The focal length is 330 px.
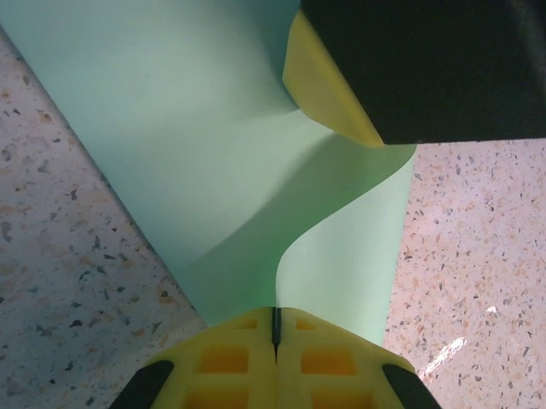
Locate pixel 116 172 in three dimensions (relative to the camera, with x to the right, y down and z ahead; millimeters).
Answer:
(-44, -9, 92)

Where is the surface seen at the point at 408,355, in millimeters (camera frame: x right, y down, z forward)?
(54, 60, 131)

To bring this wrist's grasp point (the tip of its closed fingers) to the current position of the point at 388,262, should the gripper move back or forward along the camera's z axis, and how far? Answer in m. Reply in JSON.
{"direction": "forward", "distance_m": 0.018}

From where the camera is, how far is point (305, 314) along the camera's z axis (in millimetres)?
84

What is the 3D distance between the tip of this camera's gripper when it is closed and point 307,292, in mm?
13

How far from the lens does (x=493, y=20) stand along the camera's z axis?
5.3 cm

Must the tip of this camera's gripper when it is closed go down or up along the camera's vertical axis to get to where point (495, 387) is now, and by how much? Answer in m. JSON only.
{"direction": "down", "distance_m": 0.049}

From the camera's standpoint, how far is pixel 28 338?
8.4 centimetres

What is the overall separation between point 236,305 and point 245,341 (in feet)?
0.083

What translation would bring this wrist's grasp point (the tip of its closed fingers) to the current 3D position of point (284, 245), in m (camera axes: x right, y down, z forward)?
(0.002, -0.022, 0.006)

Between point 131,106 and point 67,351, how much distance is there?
6.8 cm

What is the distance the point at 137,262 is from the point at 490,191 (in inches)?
5.97

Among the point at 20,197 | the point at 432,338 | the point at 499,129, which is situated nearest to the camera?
the point at 499,129

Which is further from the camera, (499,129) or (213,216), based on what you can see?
(213,216)

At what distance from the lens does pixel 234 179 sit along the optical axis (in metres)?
0.094

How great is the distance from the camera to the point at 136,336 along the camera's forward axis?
0.305ft

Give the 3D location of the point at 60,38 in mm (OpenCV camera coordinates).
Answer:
(-57, -44, 87)

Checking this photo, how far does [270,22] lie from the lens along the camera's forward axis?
0.111 m

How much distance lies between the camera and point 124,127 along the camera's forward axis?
0.305ft

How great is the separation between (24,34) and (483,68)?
106 mm

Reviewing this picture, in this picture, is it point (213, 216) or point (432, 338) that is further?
point (432, 338)

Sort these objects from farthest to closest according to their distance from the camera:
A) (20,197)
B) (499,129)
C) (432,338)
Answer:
(432,338)
(20,197)
(499,129)

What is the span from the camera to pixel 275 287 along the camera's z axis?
0.099 metres

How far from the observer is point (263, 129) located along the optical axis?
9.8cm

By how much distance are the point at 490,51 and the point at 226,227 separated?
7.0 centimetres

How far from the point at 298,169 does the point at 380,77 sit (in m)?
0.039

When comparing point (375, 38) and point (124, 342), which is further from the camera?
point (124, 342)
